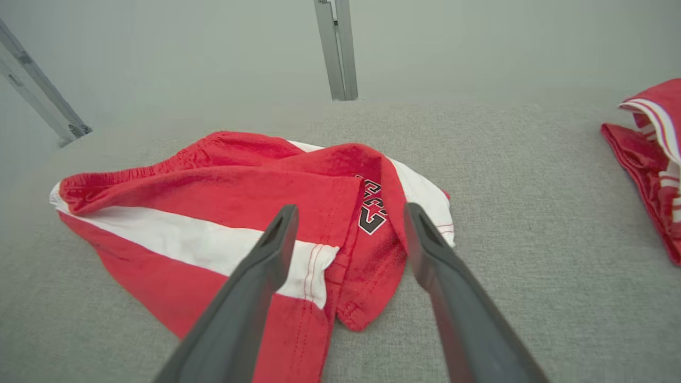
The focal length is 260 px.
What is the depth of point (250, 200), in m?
0.226
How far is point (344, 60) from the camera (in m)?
0.666
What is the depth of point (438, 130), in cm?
31.5
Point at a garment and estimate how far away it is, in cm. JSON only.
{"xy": [171, 217], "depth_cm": 23.4}
